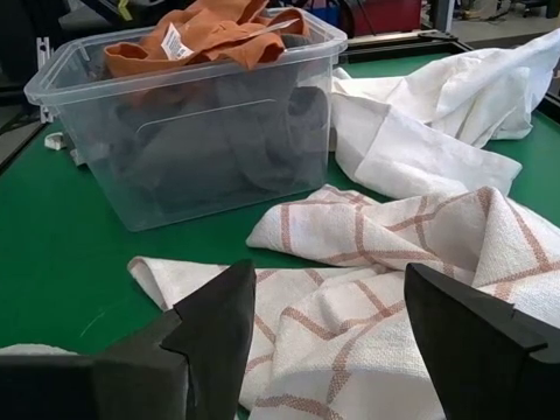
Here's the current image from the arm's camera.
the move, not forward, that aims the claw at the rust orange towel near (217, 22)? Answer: left 74mm, up 94mm
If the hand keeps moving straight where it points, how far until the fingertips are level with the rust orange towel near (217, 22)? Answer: about 267mm
